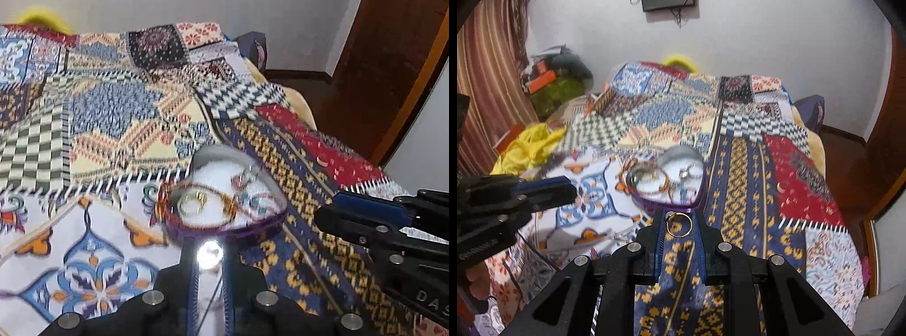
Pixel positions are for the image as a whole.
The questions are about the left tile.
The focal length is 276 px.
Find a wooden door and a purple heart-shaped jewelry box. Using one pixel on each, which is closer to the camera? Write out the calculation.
Wooden door: at (403, 5), depth ≈ 121.1 cm
Purple heart-shaped jewelry box: at (258, 229), depth ≈ 21.2 cm
Comparison: 21.2 < 121.1
Closer: purple heart-shaped jewelry box
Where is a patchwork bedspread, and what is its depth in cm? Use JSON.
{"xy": [86, 137], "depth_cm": 27.7}
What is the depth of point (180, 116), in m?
0.323
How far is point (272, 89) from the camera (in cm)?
51.9
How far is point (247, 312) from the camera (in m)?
0.076
